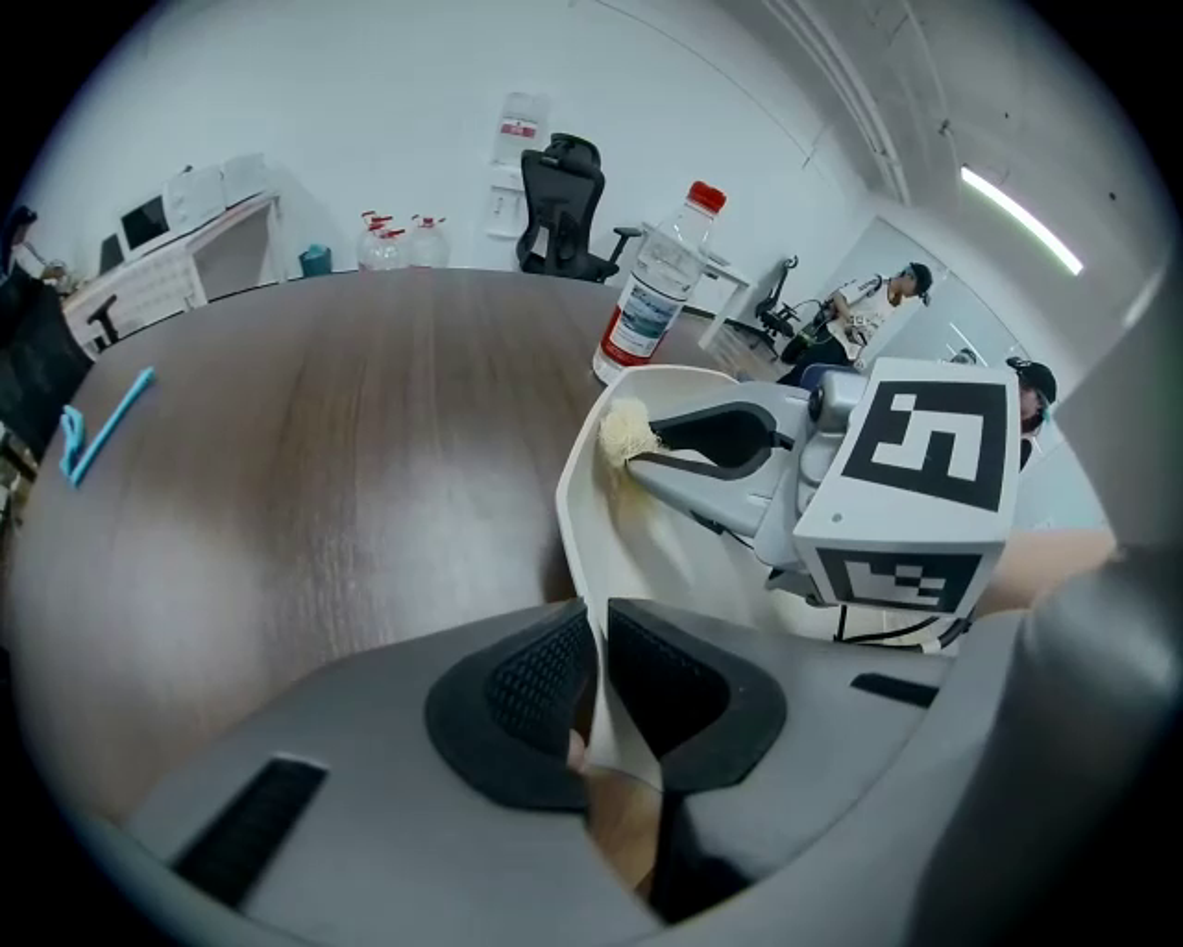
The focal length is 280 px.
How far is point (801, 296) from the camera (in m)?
3.323
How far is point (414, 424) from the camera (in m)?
0.214
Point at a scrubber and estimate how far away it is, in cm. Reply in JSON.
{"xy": [625, 431], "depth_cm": 17.6}
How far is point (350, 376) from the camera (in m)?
0.215
